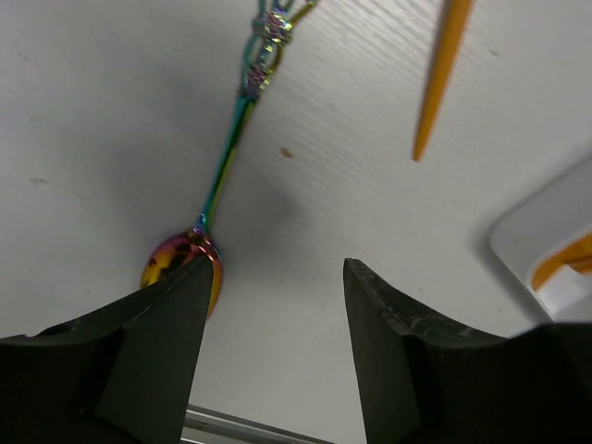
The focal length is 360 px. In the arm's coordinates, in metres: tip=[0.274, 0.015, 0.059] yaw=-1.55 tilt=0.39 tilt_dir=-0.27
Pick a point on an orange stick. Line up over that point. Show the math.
Orange stick: at (435, 92)
Where the gripper would land: (268, 211)
Gap right in the image ≈ 0.077 m
Gap up in the image ≈ 0.060 m
Image right, in the arm's axes = (cos(yaw), sin(yaw)) = (cos(-1.55), sin(-1.55)) = (0.021, -1.000)
Image up, in the arm's axes = (-sin(yaw), cos(yaw)) = (1.000, 0.021)
Move = gap right × image right + gap up × image up = 0.077 × (0.021, -1.000) + 0.060 × (1.000, 0.021) = (0.062, -0.076) m
Goal = tip + move = (0.274, 0.015) + (0.062, -0.076) = (0.336, -0.061) m
Length of the move = √(0.062² + (-0.076)²) = 0.098 m
Lined up before moving (within 0.02 m)? 0.098 ≥ 0.02, so no
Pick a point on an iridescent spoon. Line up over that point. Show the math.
Iridescent spoon: at (272, 25)
Where the gripper would land: (268, 211)
Gap right in the image ≈ 0.004 m
Gap up in the image ≈ 0.087 m
Image right, in the arm's axes = (cos(yaw), sin(yaw)) = (cos(-1.55), sin(-1.55)) = (0.021, -1.000)
Image up, in the arm's axes = (-sin(yaw), cos(yaw)) = (1.000, 0.021)
Move = gap right × image right + gap up × image up = 0.004 × (0.021, -1.000) + 0.087 × (1.000, 0.021) = (0.087, -0.002) m
Goal = tip + move = (0.274, 0.015) + (0.087, -0.002) = (0.361, 0.013) m
Length of the move = √(0.087² + (-0.002)²) = 0.087 m
Lined up before moving (within 0.02 m)? 0.087 ≥ 0.02, so no
